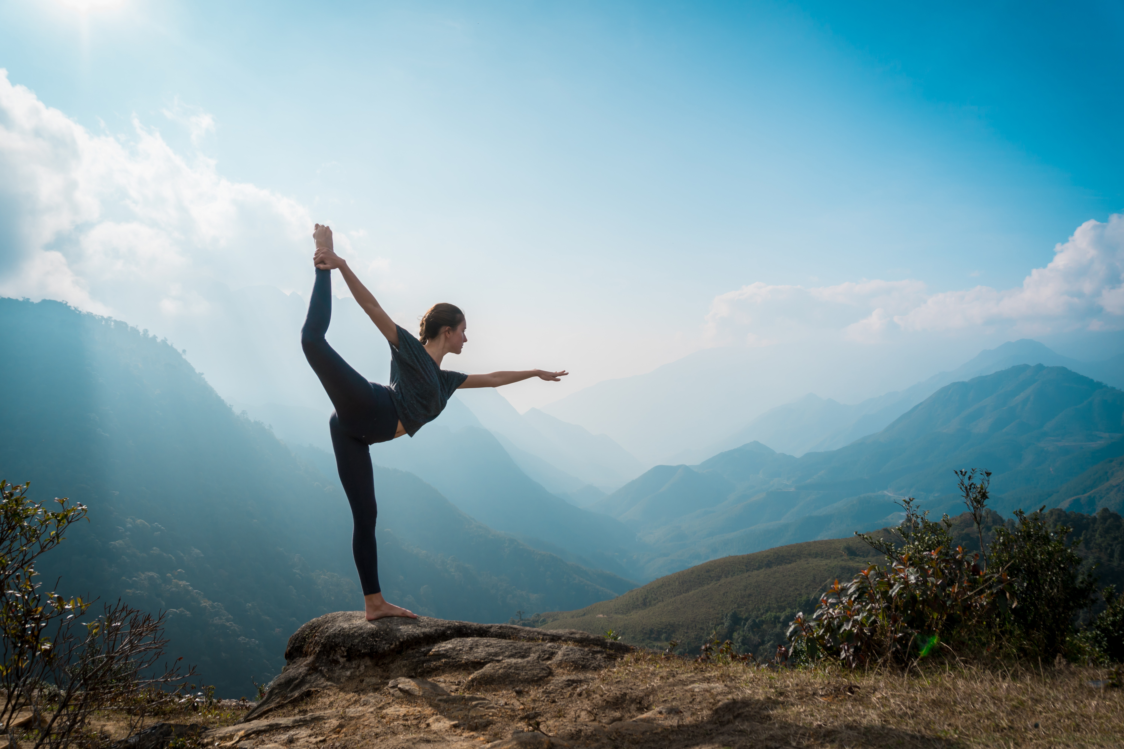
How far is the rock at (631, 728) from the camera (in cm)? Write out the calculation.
Edges: (610, 725), (660, 730)
True size: about 31.7 cm
Size in the image = sqrt((660 - 610)^2 + (730 - 725)^2) = 50 px
Focal length: about 530 px
Depth = focal length * true size / size in the image = 530 * 31.7 / 50 = 336.0 cm
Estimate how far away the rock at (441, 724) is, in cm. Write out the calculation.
Edges: (426, 723), (459, 723)
True size: about 22.1 cm
Size in the image = 459 - 426 = 33 px
Depth = focal length * true size / size in the image = 530 * 22.1 / 33 = 354.9 cm
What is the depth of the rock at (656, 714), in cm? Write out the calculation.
Edges: (634, 718), (681, 709)
True size: about 31.8 cm
Size in the image = sqrt((681 - 634)^2 + (718 - 709)^2) = 48 px
Depth = focal length * true size / size in the image = 530 * 31.8 / 48 = 351.1 cm
